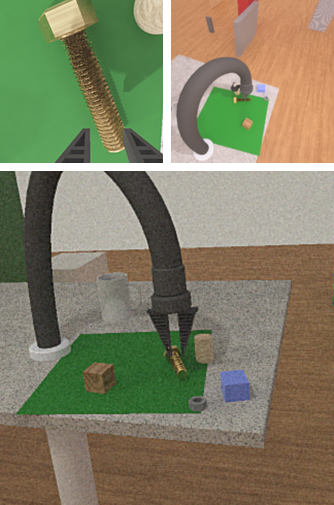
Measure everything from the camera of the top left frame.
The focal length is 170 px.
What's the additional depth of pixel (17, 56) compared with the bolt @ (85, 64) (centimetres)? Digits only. 2.2
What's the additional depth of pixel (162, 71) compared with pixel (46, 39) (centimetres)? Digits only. 2.1
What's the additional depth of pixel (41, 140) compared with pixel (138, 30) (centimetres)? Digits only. 2.3
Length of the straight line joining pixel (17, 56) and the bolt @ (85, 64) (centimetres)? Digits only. 5.6
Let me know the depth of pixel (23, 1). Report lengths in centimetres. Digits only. 12.5
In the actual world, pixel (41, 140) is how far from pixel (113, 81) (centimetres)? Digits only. 8.1
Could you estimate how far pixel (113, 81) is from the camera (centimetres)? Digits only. 13.6
